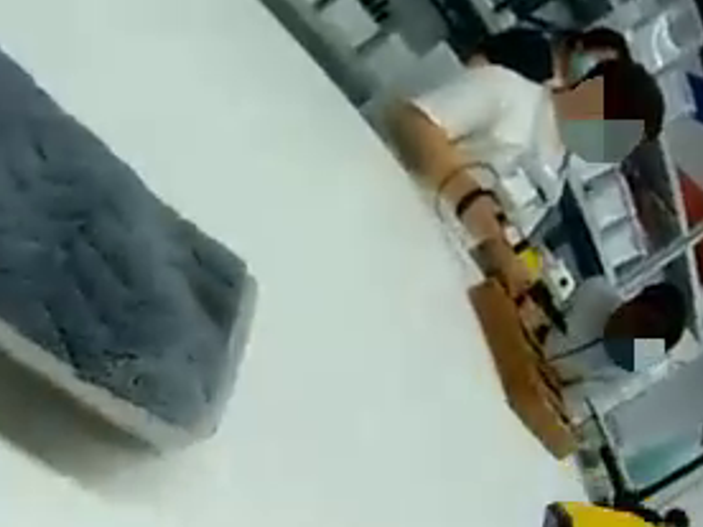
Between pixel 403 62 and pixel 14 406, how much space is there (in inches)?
91.64

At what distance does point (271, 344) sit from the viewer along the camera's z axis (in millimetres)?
281

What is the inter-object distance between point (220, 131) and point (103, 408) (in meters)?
0.277

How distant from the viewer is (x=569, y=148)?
3.992 ft

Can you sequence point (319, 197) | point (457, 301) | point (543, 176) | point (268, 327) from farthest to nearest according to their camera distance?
1. point (543, 176)
2. point (457, 301)
3. point (319, 197)
4. point (268, 327)

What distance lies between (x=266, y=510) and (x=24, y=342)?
134 mm

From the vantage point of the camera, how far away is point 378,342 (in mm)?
424

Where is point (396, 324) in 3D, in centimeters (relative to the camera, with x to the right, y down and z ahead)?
(4.1, 5.5, 48.6)

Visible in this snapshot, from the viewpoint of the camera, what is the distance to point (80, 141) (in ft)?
0.584

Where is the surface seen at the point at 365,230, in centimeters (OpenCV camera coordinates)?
(1.5, -3.4, 56.1)

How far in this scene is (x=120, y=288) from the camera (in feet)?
0.508

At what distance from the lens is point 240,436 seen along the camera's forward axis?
0.220 m

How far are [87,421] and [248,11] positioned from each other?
0.676 m

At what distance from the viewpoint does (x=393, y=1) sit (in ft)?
7.925

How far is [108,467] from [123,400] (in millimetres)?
38

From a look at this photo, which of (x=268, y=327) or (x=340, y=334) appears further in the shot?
(x=340, y=334)

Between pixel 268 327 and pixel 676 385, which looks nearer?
pixel 268 327

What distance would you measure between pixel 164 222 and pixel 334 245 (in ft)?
0.848

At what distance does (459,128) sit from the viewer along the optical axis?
1098mm

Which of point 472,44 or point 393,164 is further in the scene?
point 472,44

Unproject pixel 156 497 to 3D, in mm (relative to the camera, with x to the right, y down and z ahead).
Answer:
(-63, 81, 162)

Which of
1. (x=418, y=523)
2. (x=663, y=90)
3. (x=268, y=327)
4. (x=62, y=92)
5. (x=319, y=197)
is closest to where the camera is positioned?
(x=62, y=92)

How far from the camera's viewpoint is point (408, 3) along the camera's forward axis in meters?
2.428
